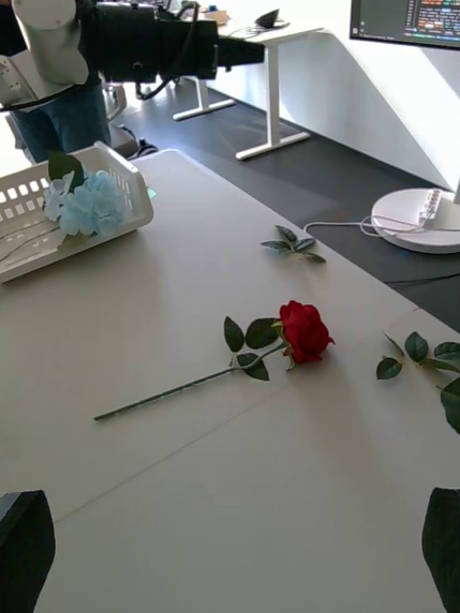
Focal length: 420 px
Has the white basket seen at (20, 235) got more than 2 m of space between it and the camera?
no
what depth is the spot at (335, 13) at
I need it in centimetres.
It's 237.0 cm away.
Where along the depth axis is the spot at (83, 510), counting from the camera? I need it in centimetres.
It's 47.8 cm away.
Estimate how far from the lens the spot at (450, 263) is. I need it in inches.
Roughly 74.4 in.
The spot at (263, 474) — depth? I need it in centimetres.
It's roughly 49.0 cm from the lens.
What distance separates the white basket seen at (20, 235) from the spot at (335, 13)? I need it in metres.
Around 2.367 m.
